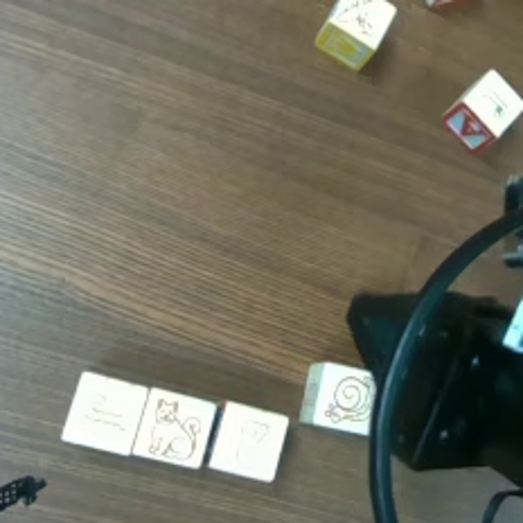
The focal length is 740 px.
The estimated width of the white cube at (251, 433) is 30 millimetres.
